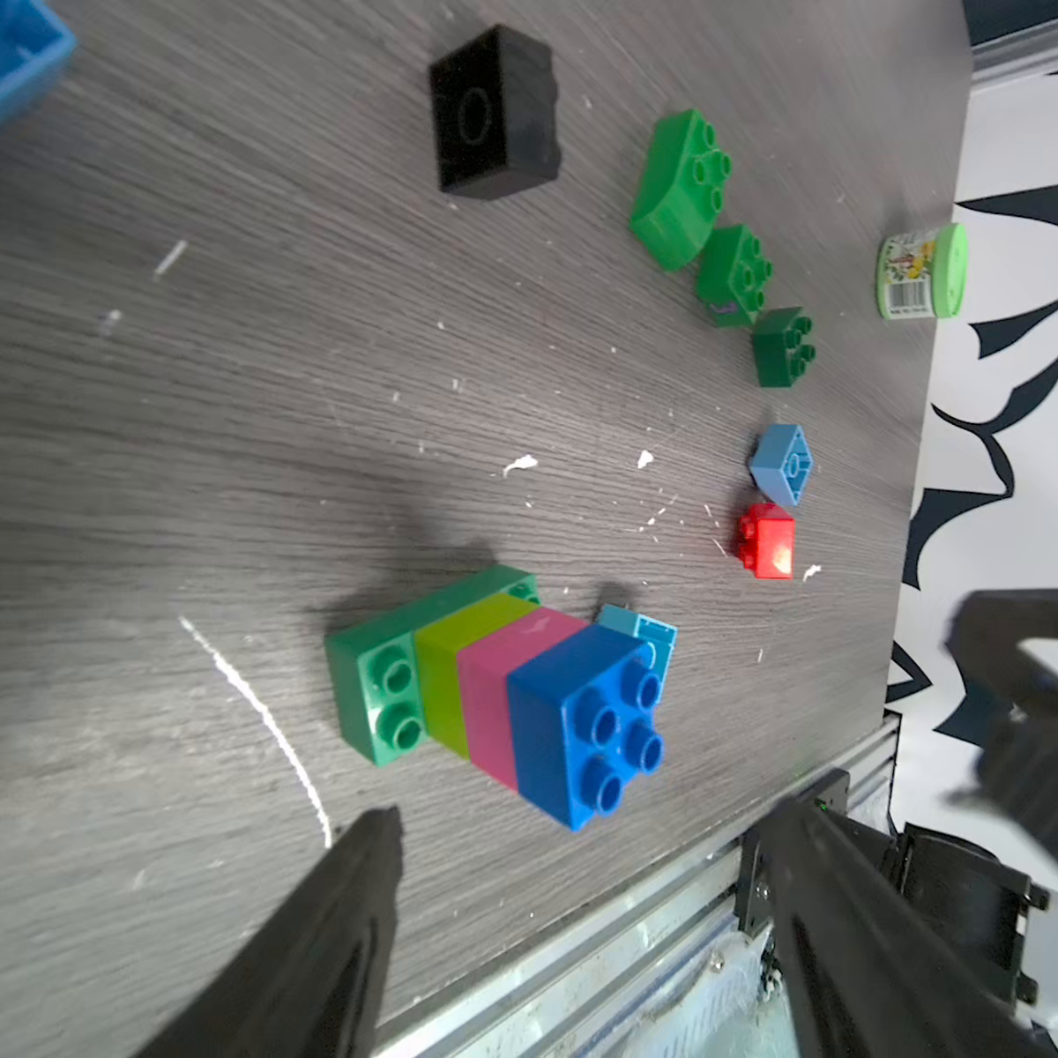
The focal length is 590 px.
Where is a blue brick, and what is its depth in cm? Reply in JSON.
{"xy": [584, 696], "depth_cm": 13.2}
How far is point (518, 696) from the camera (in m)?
0.135
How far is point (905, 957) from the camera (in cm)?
6.1
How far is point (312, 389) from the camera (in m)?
0.152
